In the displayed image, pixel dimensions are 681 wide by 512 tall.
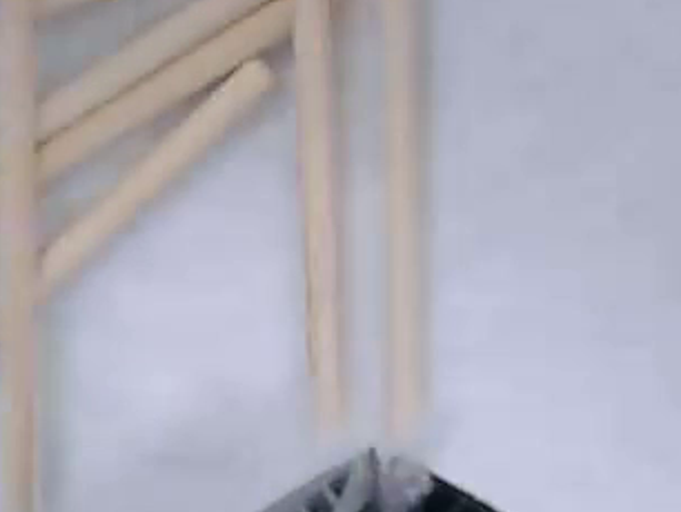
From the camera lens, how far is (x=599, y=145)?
0.520 feet

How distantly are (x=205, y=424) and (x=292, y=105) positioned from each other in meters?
0.060

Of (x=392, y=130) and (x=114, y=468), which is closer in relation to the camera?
(x=392, y=130)

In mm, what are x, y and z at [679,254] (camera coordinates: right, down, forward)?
(56, 0, 161)

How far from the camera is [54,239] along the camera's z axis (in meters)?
0.176

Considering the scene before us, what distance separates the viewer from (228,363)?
7.04 inches

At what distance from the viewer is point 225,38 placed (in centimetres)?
16.2

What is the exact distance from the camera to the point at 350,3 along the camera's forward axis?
0.158m

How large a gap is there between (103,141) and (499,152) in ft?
0.211

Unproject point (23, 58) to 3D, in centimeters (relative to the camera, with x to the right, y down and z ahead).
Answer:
(-5.0, -3.1, 16.8)

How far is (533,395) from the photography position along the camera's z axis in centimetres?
17.2

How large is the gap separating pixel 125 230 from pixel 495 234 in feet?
0.204

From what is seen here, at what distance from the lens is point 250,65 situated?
0.162 metres

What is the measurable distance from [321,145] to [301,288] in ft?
0.081

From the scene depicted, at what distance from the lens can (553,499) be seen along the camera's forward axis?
177 mm

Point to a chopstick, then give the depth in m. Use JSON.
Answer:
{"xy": [397, 172], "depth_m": 0.165}
